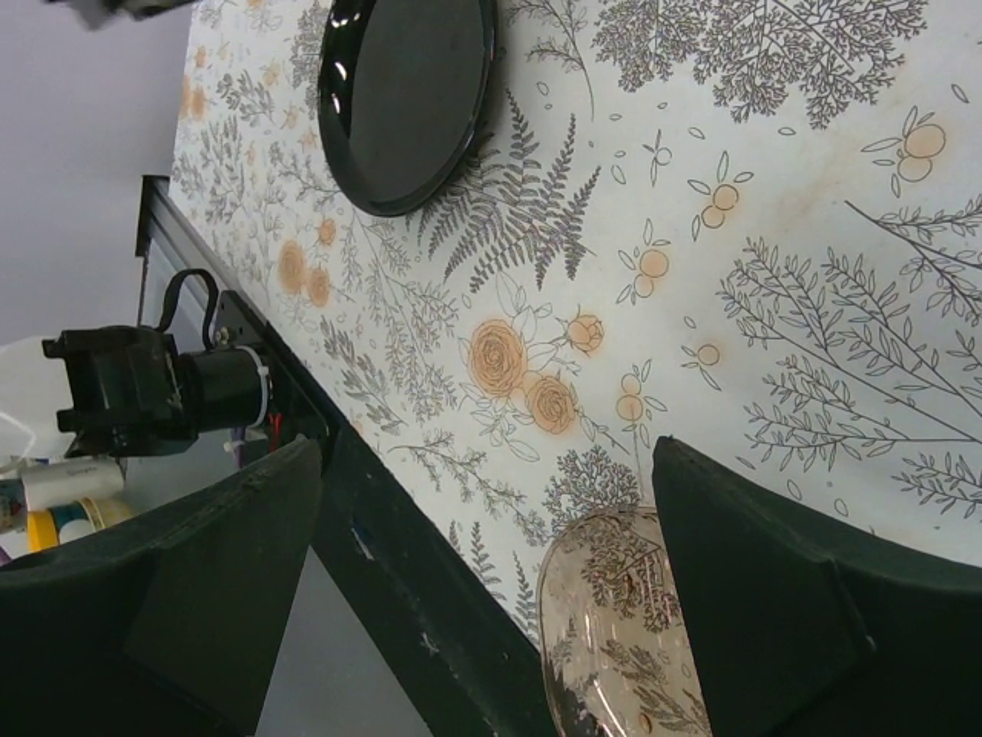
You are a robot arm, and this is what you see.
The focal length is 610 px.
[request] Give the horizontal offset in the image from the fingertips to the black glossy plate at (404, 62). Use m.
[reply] That's 0.048 meters left.
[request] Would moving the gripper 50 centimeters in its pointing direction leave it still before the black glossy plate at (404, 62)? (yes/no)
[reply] No.
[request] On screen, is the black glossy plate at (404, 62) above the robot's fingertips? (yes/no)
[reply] Yes.
